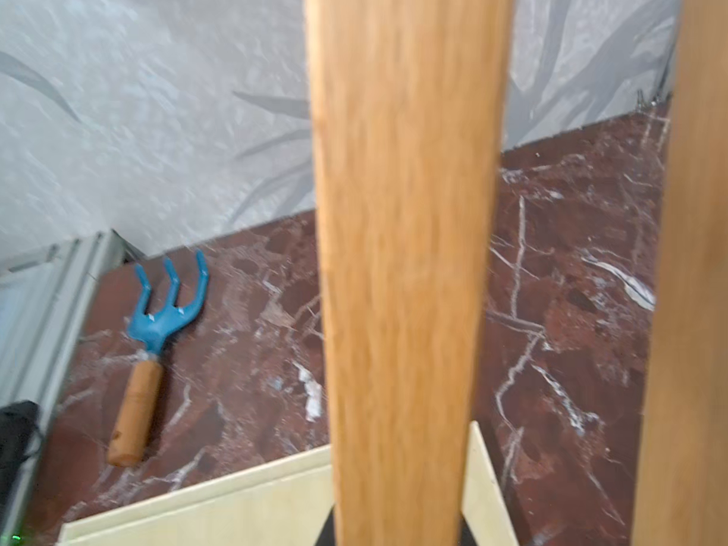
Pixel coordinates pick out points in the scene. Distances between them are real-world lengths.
Q: Say how far pixel [14, 12] is from pixel [40, 420].
A: approx 33.0 centimetres
Q: Depth of pixel [628, 423] from the viewer?
A: Roughly 25.3 centimetres.
Q: Compute the depth of pixel [40, 420] in camera coordinates.
A: It's roughly 37.1 centimetres from the lens.
